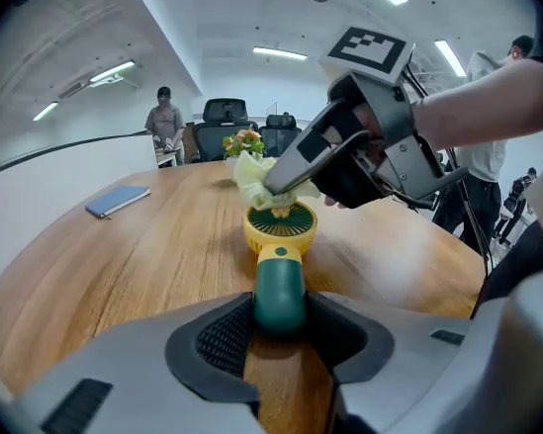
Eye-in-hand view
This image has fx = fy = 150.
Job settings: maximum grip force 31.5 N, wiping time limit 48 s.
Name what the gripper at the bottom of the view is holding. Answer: The dark green handle of a green and yellow device
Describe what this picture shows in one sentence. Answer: In a bright office, one gripper holds a green and yellow handheld device by its handle over a wooden table while another hand-held gripper presses a pale yellow cloth against it, with a blue notebook, flowers, office chairs and people around.
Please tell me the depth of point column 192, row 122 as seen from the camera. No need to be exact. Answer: 364 centimeters
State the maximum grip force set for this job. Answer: 31.5 N
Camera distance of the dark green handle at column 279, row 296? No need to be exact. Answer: 9 centimeters
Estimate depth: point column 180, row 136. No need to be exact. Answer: 190 centimeters
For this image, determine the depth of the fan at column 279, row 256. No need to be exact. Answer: 11 centimeters
